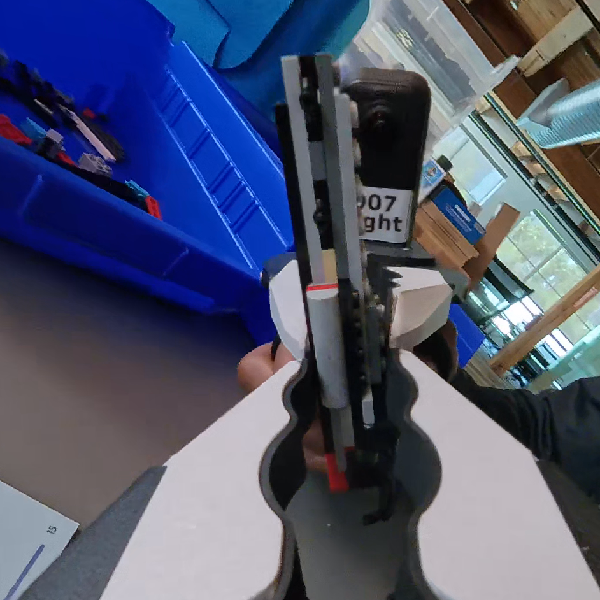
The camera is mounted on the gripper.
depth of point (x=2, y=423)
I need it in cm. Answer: From the viewpoint of this photo, point (x=2, y=423) is 18.9 cm away.
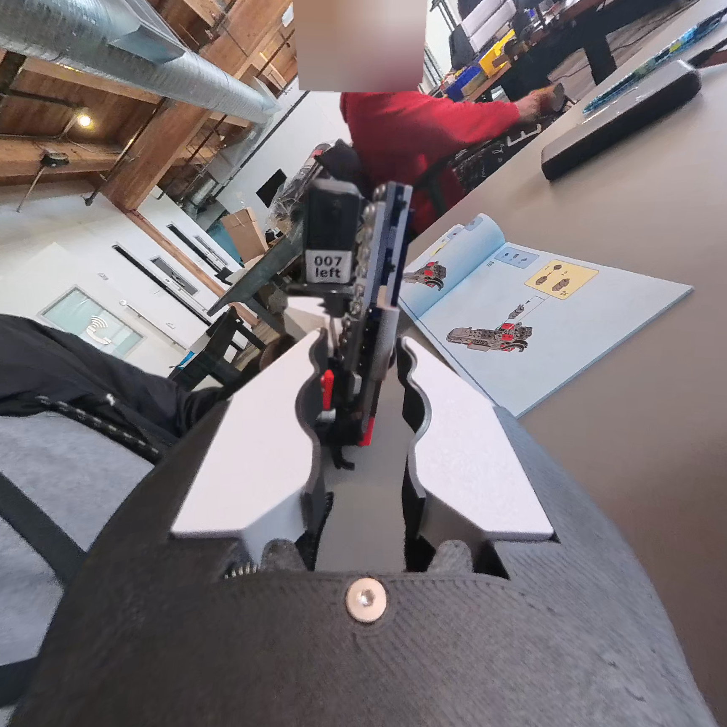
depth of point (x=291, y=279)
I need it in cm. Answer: From the viewpoint of this photo, point (x=291, y=279) is 285.7 cm away.
